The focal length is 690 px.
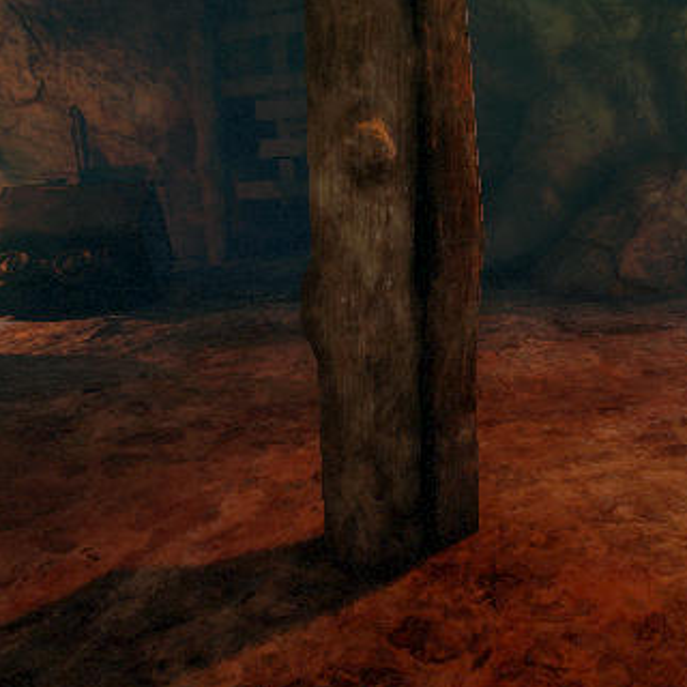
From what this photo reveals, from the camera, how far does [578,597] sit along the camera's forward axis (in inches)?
81.6

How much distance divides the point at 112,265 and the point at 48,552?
4511 mm

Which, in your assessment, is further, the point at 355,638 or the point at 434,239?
the point at 434,239

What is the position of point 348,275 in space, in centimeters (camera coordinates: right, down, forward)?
(3, -21, 212)

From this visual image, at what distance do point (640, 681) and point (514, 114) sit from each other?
27.4 ft

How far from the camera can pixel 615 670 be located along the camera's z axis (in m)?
1.78

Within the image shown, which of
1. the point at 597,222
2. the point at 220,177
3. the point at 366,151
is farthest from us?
the point at 220,177

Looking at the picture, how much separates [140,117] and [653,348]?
8101 millimetres

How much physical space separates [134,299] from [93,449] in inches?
160

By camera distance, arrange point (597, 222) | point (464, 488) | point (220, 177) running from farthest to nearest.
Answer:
point (220, 177), point (597, 222), point (464, 488)

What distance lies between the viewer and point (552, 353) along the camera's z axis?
14.8 ft

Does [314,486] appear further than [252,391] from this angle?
No

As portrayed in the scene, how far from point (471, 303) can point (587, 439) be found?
129 centimetres

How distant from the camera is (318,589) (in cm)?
231

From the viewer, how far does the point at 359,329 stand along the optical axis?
2.17 meters

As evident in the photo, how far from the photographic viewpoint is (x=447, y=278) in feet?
7.31

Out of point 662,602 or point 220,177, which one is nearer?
point 662,602

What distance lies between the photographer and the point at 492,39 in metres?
8.76

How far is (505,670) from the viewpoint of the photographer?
1848mm

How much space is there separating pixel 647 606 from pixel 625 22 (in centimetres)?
757

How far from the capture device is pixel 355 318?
2.16 m

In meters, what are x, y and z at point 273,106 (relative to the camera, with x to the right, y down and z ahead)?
(-0.84, -3.10, 8.90)

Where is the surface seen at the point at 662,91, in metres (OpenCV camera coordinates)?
(4.02, -3.17, 7.90)
